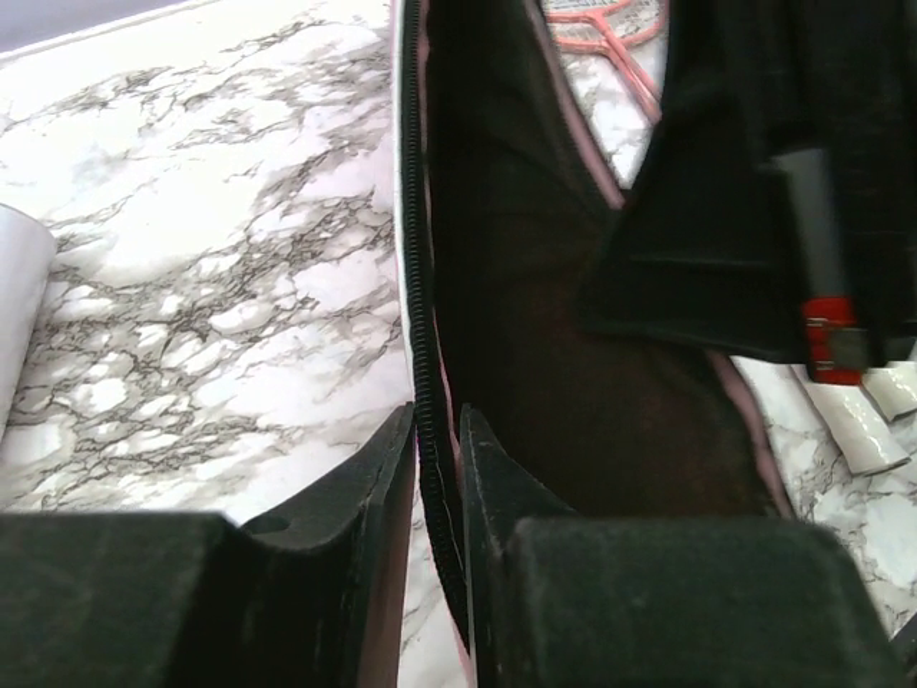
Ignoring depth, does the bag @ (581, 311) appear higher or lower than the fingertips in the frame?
The bag @ (581, 311) is higher in the frame.

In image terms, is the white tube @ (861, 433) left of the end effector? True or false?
false

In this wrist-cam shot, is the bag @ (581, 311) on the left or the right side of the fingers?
With the gripper as reference, the bag @ (581, 311) sits to the right.

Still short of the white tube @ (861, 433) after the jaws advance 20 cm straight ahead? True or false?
false

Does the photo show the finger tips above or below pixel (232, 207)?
The finger tips appear below pixel (232, 207) in the photo.

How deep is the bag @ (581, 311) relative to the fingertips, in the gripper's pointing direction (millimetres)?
Counting only the direction the gripper points, the bag @ (581, 311) is ahead of the jaw tips by 46 mm.

